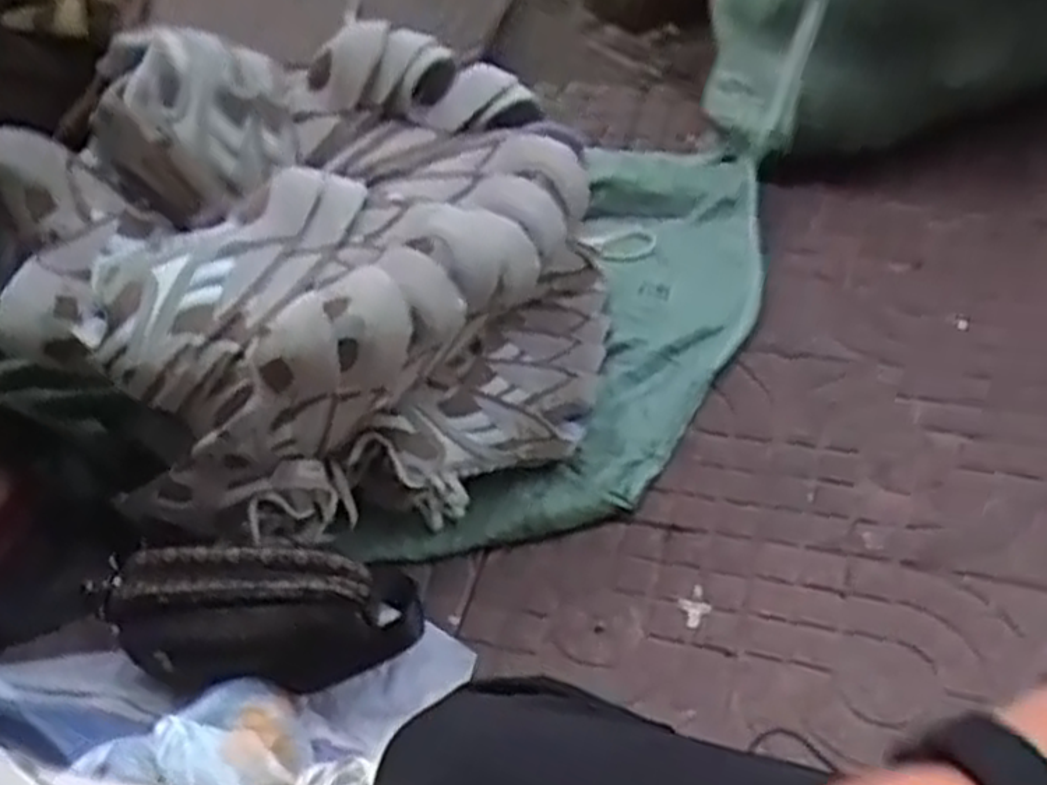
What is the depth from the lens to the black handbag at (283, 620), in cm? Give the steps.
Edge pixels: (102, 614), (424, 614)
Real span across the view: about 27.9 cm
Apparent span = 424 - 102 = 322 px
Focal length: about 1060 px
Depth = focal length * real span / apparent span = 1060 * 27.9 / 322 = 91.8 cm
